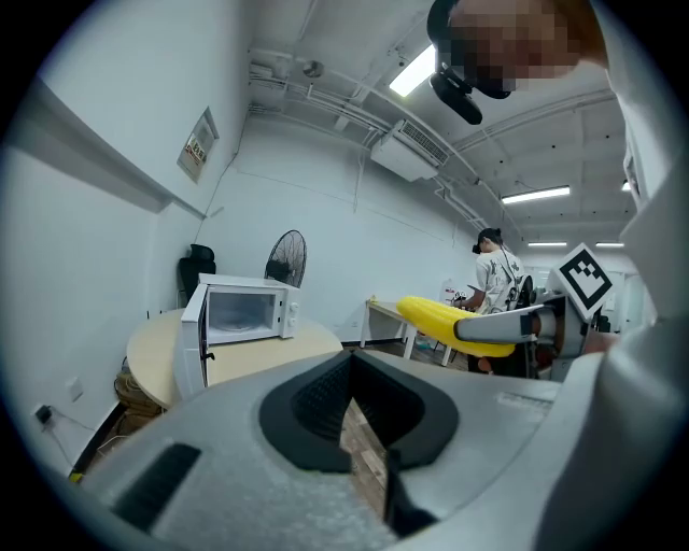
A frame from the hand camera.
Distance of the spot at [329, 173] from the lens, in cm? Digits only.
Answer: 206.8
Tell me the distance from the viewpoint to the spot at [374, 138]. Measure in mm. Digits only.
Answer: 2042
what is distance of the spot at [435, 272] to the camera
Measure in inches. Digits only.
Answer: 125.3
